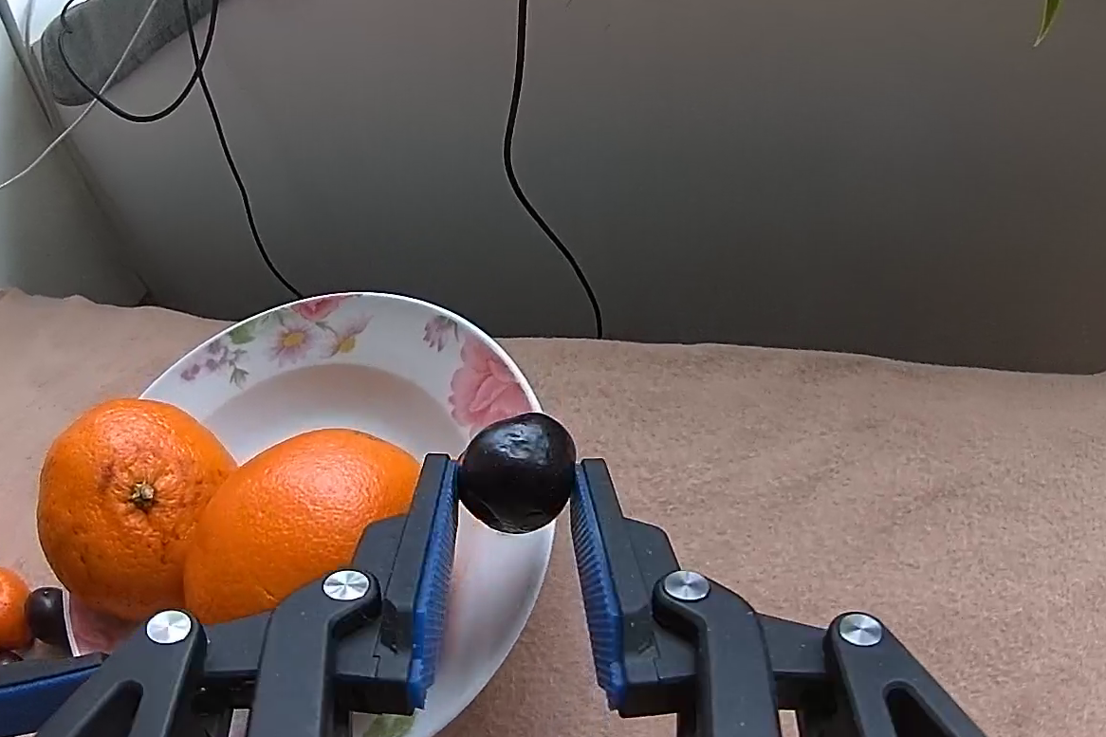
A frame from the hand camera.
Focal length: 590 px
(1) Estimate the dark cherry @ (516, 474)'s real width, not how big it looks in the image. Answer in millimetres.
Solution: 23 millimetres.
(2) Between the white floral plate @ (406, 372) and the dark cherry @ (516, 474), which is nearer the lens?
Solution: The dark cherry.
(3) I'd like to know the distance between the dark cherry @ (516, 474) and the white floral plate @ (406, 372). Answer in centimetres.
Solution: 10.2 centimetres.
